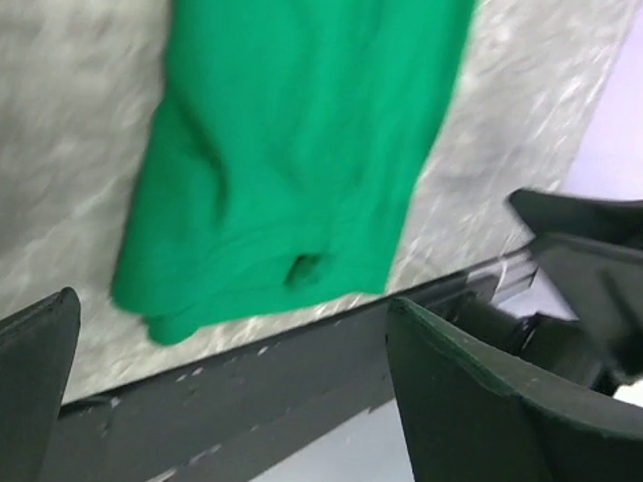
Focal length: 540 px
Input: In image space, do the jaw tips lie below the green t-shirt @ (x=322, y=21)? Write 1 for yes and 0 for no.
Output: 1
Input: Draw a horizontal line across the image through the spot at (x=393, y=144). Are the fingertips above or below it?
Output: below
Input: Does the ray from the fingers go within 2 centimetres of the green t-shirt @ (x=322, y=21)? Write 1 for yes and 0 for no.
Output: 0
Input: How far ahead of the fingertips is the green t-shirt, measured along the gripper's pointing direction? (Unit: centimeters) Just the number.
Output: 14.3
